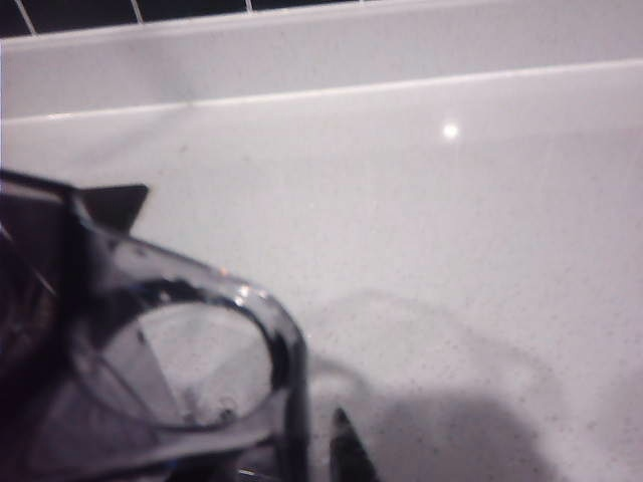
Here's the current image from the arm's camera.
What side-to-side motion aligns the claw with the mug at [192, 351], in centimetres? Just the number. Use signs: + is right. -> -4.4
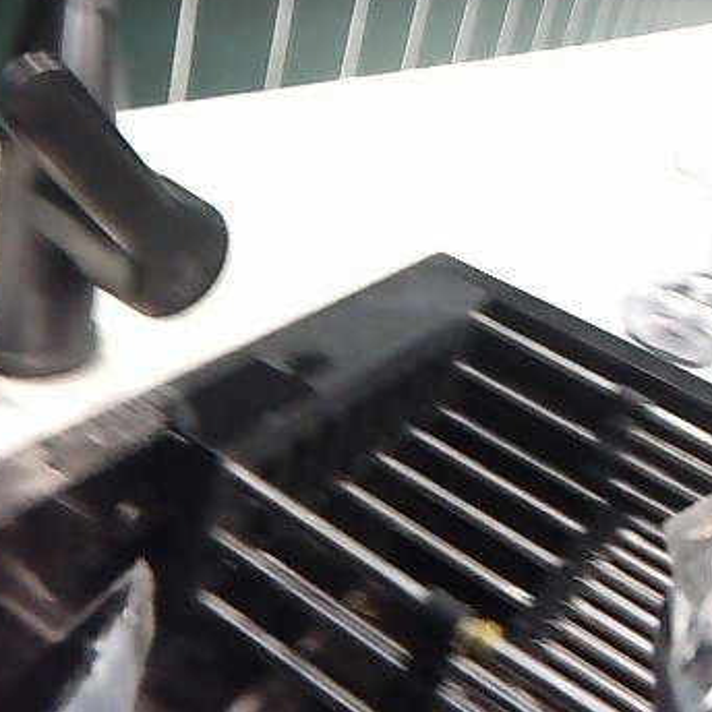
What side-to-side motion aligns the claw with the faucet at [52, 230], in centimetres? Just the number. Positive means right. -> -13.7
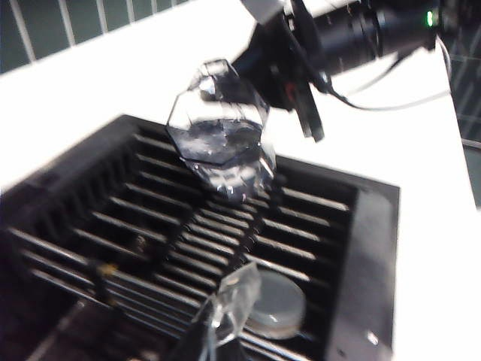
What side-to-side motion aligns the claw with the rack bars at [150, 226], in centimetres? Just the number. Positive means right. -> -11.5
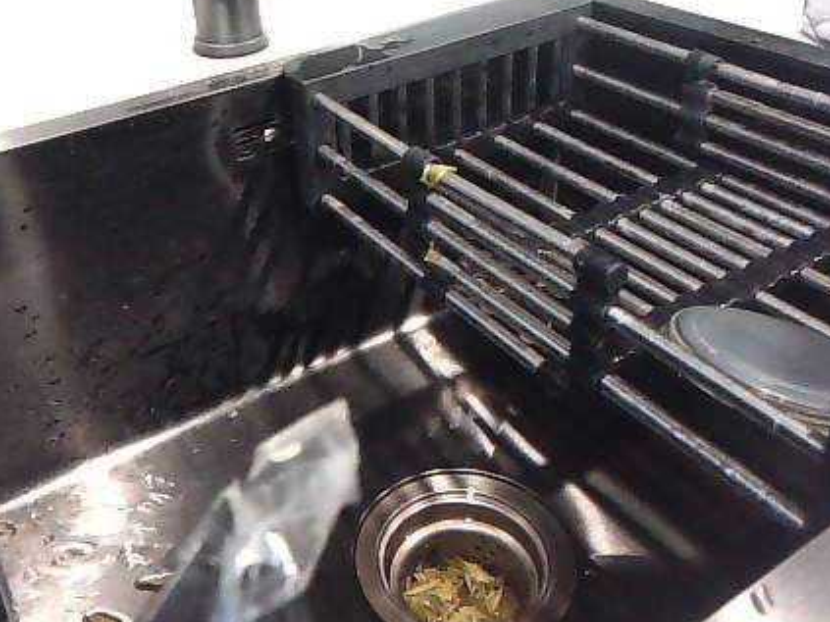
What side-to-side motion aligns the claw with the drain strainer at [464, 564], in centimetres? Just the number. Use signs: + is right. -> 7.9
